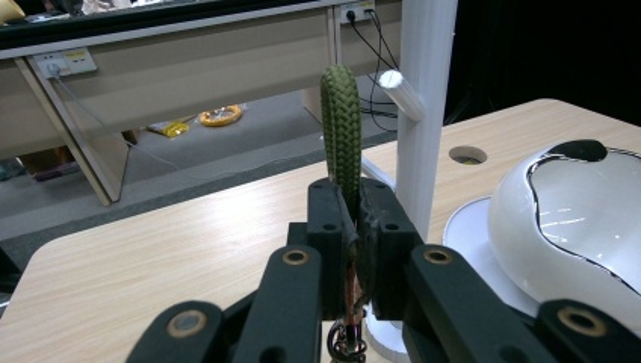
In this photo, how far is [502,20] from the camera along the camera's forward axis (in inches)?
45.66

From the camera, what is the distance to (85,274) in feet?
1.10

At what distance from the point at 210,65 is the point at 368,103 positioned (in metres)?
0.89

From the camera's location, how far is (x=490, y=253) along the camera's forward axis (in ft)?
0.96

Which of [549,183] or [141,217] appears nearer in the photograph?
[549,183]

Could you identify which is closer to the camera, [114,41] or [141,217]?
[141,217]

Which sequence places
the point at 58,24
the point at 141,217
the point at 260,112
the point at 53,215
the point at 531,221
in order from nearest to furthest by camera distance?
the point at 531,221 → the point at 141,217 → the point at 58,24 → the point at 53,215 → the point at 260,112

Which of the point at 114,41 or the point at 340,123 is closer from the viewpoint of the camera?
the point at 340,123

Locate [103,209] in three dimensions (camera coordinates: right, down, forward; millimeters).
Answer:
(-1012, 129, 1520)

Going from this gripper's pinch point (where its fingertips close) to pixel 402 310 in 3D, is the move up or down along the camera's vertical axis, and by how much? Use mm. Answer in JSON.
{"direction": "down", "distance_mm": 25}

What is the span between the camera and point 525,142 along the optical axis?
46.7cm

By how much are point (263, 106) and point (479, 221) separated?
7.208 ft

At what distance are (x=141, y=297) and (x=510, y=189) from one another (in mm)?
329

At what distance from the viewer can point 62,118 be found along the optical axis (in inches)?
50.29

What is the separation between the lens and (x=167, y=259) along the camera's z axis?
344mm

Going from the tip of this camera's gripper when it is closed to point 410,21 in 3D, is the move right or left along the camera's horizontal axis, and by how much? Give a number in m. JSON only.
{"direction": "right", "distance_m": 0.025}

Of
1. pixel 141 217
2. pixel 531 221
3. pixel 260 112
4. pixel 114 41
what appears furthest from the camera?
pixel 260 112

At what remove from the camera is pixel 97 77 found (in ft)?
4.17

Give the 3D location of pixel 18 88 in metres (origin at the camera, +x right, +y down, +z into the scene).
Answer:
(-1.098, -0.339, 1.186)

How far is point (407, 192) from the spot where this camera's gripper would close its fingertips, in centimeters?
6.5

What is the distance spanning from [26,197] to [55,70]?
0.86 meters

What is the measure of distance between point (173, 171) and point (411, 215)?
1.77m

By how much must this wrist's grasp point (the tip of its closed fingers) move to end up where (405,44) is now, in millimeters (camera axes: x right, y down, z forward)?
(25, -63, 20)

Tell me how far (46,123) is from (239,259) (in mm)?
1404

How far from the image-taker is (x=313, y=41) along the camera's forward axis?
1.56 metres

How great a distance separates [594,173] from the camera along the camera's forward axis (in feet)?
0.85

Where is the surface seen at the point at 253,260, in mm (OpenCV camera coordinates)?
(-68, 80, 332)
